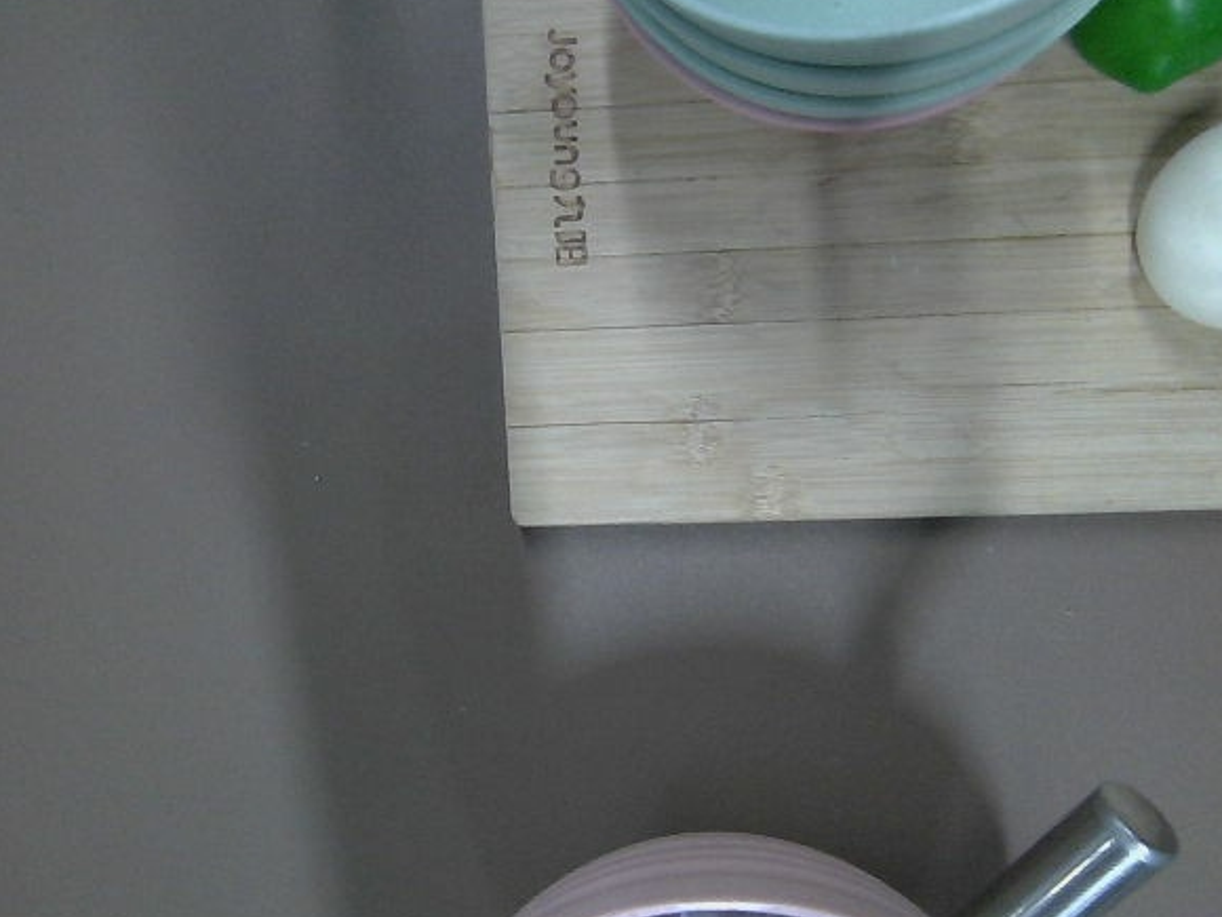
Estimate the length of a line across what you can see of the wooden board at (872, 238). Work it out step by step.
True size ≈ 19.3 cm
Opposite edges: (498, 238), (1130, 238)
Size in pixels = 1130 − 498 = 632 px
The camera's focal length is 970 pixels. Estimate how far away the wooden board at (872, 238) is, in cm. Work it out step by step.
Distance = focal length × true size ÷ size in pixels = 970 × 19.3 ÷ 632 = 29.6 cm
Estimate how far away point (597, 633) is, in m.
0.339
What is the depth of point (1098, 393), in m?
0.302
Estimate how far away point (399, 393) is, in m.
0.331
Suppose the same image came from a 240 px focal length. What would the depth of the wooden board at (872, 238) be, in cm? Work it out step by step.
Distance = focal length × true size ÷ size in pixels = 240 × 19.3 ÷ 632 = 7.3 cm
